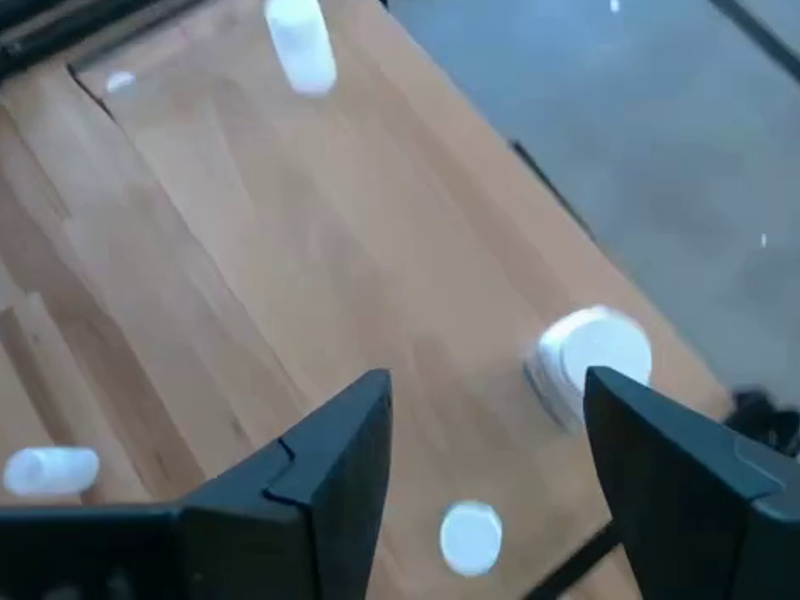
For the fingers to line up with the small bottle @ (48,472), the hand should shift two hundred eighty-nine millimetres to the left.
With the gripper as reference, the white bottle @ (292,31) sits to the left.
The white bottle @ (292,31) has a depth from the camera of three hundred twenty-three millimetres.
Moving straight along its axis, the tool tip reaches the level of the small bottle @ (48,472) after two hundred seventeen millimetres.
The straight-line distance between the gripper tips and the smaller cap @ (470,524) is one hundred fifty millimetres.
